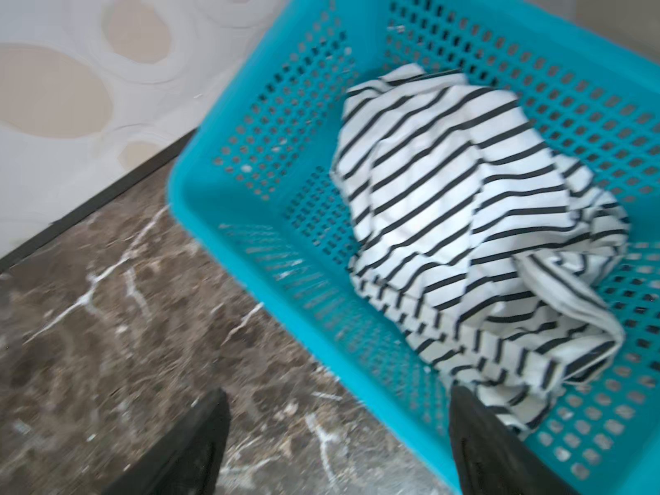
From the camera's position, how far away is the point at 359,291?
0.266 metres

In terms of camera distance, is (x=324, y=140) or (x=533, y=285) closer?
(x=533, y=285)

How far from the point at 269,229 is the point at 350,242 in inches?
3.30

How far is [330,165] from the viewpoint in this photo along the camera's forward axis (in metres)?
0.303

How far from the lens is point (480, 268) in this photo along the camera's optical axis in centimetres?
25.2

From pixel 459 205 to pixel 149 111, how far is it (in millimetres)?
364

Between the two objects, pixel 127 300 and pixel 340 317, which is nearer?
pixel 340 317

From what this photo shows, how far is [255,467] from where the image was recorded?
0.285m

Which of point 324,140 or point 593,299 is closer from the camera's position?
point 593,299

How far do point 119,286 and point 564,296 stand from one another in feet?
1.487

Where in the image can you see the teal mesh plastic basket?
(182, 184)

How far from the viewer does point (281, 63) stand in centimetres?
23.1

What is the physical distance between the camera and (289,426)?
11.15 inches

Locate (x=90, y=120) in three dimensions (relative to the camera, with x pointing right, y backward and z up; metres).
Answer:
(-0.268, -0.319, 0.133)

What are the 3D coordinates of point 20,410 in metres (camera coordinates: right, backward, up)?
(-0.378, -0.355, -0.187)

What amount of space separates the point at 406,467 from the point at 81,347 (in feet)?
1.281

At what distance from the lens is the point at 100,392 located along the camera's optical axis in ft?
1.098

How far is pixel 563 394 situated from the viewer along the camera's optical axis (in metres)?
0.193
